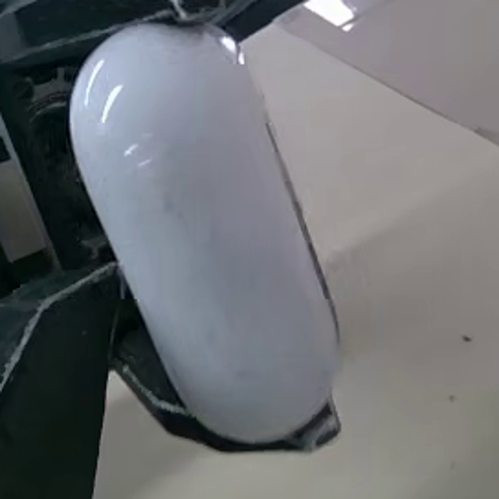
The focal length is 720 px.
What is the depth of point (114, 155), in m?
0.088
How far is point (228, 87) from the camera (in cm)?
9.2
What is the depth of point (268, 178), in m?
0.093
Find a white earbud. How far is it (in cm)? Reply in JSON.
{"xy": [173, 142], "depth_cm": 8.7}
